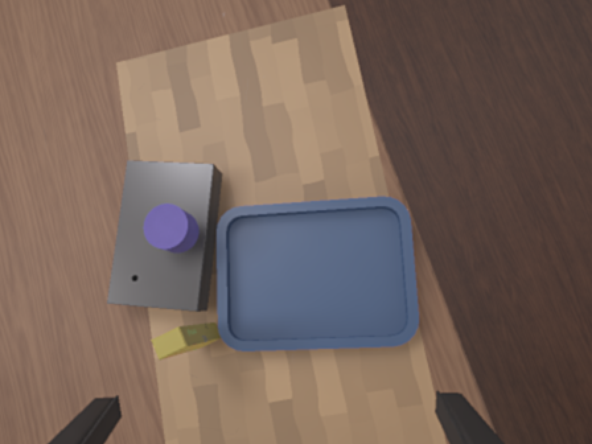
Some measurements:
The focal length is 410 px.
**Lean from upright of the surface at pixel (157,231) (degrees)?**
90°

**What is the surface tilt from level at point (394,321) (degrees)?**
0°

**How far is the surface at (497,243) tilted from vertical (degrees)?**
90°

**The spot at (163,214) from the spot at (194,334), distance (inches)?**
3 inches

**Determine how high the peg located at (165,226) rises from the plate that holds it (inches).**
1 inch

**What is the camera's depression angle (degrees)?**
77°

